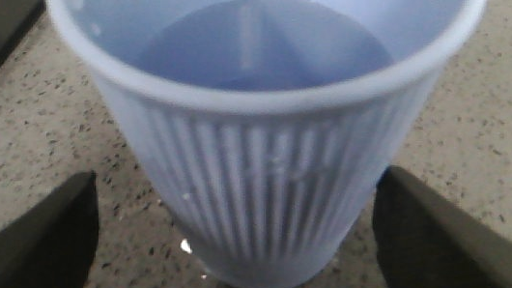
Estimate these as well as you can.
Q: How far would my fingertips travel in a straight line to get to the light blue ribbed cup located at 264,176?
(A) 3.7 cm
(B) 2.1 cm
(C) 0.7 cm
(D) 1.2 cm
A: A
